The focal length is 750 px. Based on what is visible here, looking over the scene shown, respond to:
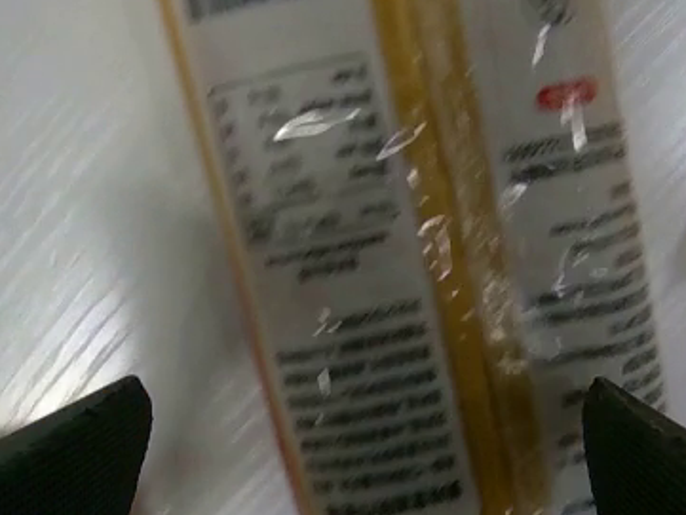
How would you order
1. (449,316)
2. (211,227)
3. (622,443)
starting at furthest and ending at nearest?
(211,227), (449,316), (622,443)

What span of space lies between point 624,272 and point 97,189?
10.9 centimetres

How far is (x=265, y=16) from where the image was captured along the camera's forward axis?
0.13 meters

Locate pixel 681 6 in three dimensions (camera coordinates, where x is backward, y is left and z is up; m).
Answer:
(-0.159, -0.073, 0.054)

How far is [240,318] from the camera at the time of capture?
165 mm

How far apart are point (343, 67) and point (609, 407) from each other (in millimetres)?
75

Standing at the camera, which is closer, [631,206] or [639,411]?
[639,411]

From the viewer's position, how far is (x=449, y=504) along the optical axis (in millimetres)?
143

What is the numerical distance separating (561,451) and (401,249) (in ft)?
0.17

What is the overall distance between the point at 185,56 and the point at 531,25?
0.06 metres

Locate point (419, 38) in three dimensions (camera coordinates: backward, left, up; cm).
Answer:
(-13.4, -1.4, 3.8)

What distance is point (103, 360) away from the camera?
16.5 cm

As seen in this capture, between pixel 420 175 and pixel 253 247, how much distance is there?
0.03 m

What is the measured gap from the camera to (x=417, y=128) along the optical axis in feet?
0.44

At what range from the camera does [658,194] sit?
16.4 cm

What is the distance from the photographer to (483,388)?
0.14 meters

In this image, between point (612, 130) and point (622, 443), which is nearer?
point (622, 443)

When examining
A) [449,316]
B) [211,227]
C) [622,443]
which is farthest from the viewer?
[211,227]

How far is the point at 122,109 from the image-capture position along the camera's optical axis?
15.9 cm

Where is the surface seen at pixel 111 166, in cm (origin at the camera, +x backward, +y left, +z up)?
(-16.0, 4.8, 1.9)

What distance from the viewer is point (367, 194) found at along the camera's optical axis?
0.448ft

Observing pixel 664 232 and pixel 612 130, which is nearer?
pixel 612 130
